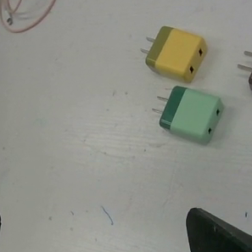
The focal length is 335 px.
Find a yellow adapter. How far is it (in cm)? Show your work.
Location: (178, 52)
Edges: (152, 44), (200, 62)
Size in pixels = sqrt((200 - 152)^2 + (62 - 44)^2) = 51 px
Physical size: about 4.9 cm
Distance from the camera = focal length * physical size / size in pixels = 335 * 4.9 / 51 = 32.2 cm
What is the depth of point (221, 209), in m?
0.298
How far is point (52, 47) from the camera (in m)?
0.422
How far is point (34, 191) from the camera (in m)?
0.409
